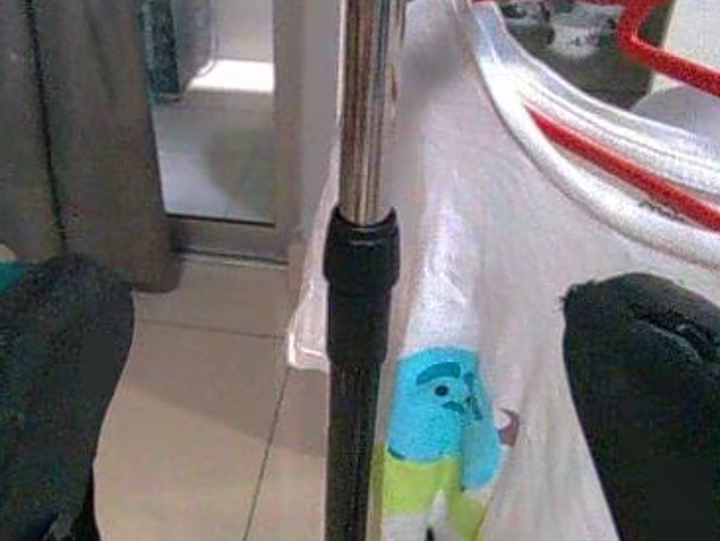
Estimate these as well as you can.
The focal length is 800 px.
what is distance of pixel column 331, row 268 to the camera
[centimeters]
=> 33.6
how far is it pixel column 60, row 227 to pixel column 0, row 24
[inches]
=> 12.9
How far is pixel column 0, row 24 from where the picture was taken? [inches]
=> 40.1
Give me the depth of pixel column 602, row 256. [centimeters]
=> 34.0
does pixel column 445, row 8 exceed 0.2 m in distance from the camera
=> yes
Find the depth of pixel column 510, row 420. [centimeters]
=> 43.3
